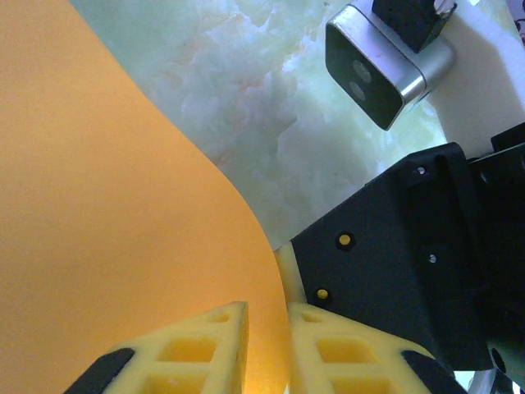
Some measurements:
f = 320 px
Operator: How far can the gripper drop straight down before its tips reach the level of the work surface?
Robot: Approximately 4.5 cm.
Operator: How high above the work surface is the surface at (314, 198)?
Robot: Approximately 0.0 cm.
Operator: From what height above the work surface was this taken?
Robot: Approximately 12.9 cm.
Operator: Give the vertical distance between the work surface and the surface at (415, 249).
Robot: Approximately 7.5 cm.
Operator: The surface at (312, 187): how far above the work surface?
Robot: Approximately 0.0 cm.
